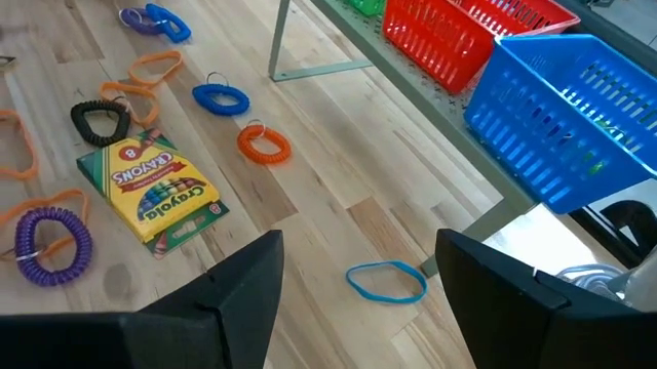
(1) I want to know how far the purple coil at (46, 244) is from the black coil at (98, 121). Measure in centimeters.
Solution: The black coil at (98, 121) lies at a distance from the purple coil at (46, 244) of about 13.2cm.
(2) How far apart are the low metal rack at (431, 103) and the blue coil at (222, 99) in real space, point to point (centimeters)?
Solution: The low metal rack at (431, 103) and the blue coil at (222, 99) sit about 24.6cm from each other.
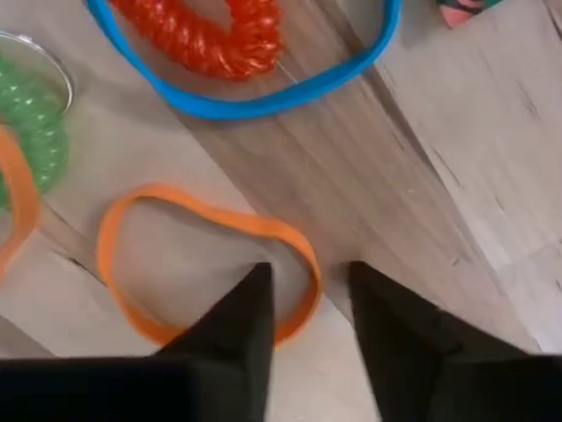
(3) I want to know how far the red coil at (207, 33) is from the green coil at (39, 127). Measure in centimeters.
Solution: The green coil at (39, 127) lies at a distance from the red coil at (207, 33) of about 3.9cm.
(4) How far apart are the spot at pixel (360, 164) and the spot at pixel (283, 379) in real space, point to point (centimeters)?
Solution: The spot at pixel (360, 164) and the spot at pixel (283, 379) sit about 7.0cm from each other.
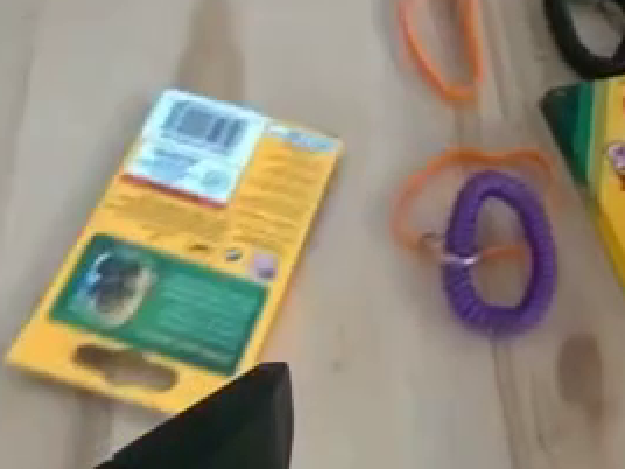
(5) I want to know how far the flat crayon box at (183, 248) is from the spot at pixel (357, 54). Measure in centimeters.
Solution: The spot at pixel (357, 54) lies at a distance from the flat crayon box at (183, 248) of about 11.5cm.
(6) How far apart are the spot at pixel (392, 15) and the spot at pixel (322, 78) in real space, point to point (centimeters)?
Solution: The spot at pixel (392, 15) and the spot at pixel (322, 78) sit about 4.7cm from each other.
